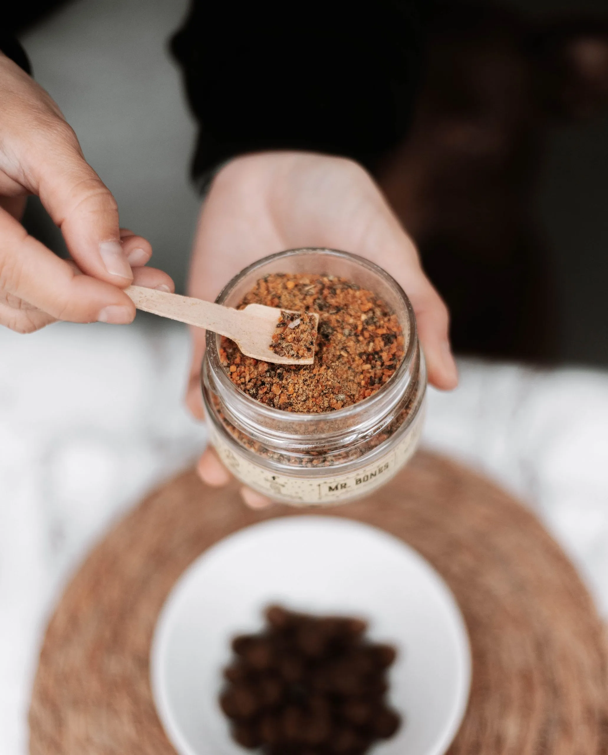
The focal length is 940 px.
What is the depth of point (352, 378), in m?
0.30
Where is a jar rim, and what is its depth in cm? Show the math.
Location: (324, 414)
Opposite edges: (205, 357), (415, 322)
Apparent size = sqrt((415 - 205)^2 + (357 - 322)^2) = 213 px
True size: about 6.6 cm
Depth = focal length * true size / apparent size = 940 * 6.6 / 213 = 29.1 cm
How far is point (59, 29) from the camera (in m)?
0.37
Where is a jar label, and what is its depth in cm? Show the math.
Location: (321, 483)
Opposite edges: (235, 476), (410, 457)
Apparent size = sqrt((410 - 235)^2 + (476 - 457)^2) = 176 px
True size: about 5.8 cm
Depth = focal length * true size / apparent size = 940 * 5.8 / 176 = 31.0 cm
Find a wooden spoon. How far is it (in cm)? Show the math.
Location: (222, 321)
Opposite edges: (124, 290), (313, 352)
Apparent size = sqrt((313 - 124)^2 + (352 - 290)^2) = 199 px
True size: about 6.1 cm
Depth = focal length * true size / apparent size = 940 * 6.1 / 199 = 28.8 cm
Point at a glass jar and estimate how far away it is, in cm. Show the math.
Location: (317, 436)
Opposite edges: (297, 504), (347, 253)
Apparent size = sqrt((347 - 297)^2 + (504 - 253)^2) = 256 px
True size: about 8.2 cm
Depth = focal length * true size / apparent size = 940 * 8.2 / 256 = 30.1 cm
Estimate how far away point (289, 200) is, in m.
0.41
